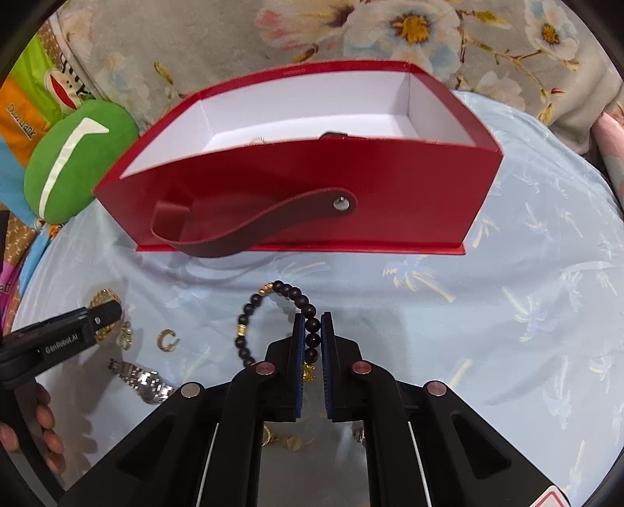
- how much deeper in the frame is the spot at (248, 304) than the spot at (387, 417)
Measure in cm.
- around 10.8 cm
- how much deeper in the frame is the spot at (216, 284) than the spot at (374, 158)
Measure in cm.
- around 6.1 cm
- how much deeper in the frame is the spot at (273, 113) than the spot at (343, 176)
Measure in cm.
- around 18.8 cm
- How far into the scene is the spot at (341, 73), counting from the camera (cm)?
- around 25.1 cm
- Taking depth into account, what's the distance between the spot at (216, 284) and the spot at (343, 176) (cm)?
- around 12.2 cm
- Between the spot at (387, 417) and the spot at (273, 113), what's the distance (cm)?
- around 38.2 cm
